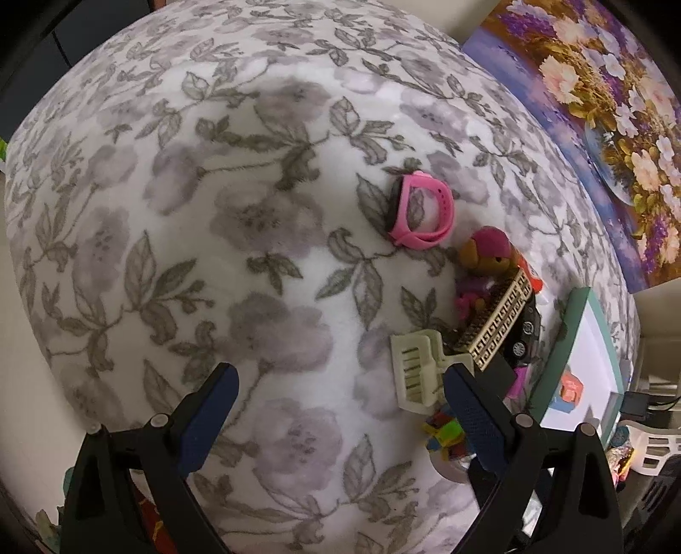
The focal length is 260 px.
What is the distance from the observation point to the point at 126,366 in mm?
130

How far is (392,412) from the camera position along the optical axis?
0.541 ft

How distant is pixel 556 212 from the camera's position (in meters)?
0.231

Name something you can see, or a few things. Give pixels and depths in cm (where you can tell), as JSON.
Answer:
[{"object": "cream hair clip", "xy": [414, 371]}, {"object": "floral cloth", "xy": [238, 238], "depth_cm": 15.7}]

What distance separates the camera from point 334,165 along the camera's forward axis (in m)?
0.176

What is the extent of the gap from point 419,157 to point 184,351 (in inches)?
9.13

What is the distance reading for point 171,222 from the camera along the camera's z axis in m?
0.148

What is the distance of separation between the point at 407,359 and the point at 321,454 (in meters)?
0.086

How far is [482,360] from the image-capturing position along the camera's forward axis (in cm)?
13.8

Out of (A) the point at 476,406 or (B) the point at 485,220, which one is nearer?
(A) the point at 476,406

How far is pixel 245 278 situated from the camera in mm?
155

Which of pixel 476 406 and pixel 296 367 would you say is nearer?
pixel 476 406

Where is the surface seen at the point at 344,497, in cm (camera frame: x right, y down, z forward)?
(0.4, 15.0, 14.9)

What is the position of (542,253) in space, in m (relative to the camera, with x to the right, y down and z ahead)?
(0.217, -0.042, 0.215)

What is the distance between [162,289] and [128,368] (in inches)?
2.46

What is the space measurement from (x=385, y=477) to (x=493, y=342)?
0.125 m

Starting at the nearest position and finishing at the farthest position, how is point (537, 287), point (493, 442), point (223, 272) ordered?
1. point (493, 442)
2. point (223, 272)
3. point (537, 287)

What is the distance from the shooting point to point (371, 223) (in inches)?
6.97
